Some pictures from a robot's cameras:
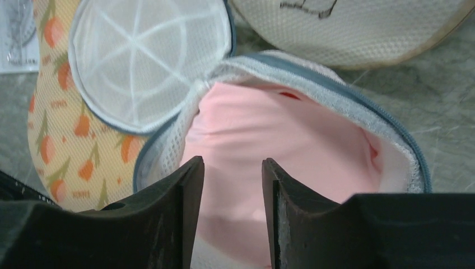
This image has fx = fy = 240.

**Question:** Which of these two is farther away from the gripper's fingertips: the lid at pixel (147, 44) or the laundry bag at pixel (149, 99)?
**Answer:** The lid.

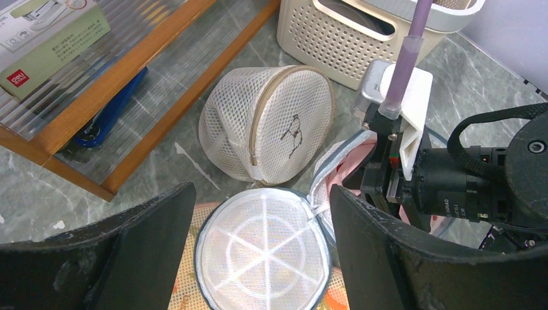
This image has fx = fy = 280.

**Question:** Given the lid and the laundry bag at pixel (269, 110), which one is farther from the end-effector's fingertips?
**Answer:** The lid.

